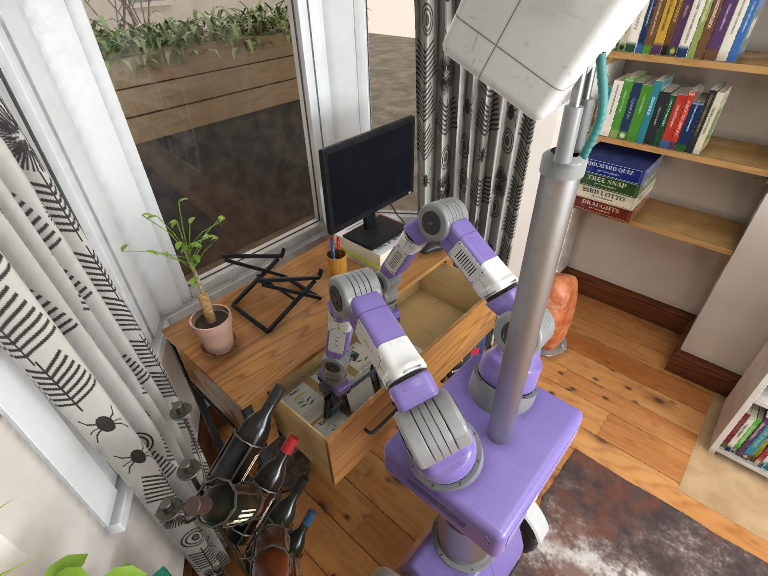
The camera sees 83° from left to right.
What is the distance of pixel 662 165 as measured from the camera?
218.1cm

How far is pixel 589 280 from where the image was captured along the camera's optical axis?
272.9 centimetres

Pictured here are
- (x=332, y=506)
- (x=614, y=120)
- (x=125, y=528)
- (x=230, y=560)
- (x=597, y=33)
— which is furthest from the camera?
(x=614, y=120)

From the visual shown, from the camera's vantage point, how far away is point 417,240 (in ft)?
3.651

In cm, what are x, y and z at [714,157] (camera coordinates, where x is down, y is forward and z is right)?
(-53.4, 179.0, 135.3)

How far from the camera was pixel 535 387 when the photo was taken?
104.4 cm

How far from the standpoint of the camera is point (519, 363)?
0.787 meters

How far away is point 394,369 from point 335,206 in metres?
0.829

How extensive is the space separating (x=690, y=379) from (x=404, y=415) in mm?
2121

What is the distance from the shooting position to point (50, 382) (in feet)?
2.616

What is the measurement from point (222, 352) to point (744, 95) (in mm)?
2318

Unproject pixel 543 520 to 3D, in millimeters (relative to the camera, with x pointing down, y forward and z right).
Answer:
(765, 1439, 525)

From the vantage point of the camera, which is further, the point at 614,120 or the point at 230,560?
the point at 614,120

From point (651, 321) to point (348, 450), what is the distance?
2.181 metres

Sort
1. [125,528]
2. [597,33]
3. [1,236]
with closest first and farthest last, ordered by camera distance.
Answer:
[597,33] < [1,236] < [125,528]

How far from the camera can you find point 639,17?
1726 millimetres

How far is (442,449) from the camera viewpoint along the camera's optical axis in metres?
0.750

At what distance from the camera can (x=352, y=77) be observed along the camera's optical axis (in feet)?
5.707

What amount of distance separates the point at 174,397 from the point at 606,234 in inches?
93.11

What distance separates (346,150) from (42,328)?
0.971 m

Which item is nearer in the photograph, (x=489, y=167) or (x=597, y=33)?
(x=597, y=33)

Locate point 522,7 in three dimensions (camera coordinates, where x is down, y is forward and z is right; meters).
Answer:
(-0.291, 0.453, 0.143)
